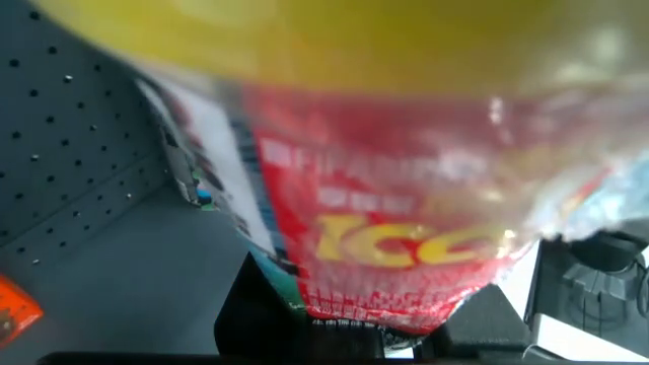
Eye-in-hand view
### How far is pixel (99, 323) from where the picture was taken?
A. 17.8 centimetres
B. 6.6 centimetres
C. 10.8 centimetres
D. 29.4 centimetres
D

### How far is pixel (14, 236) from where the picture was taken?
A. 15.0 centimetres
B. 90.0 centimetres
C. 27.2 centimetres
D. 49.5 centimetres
C

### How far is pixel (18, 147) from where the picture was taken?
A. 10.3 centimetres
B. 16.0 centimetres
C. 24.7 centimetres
C

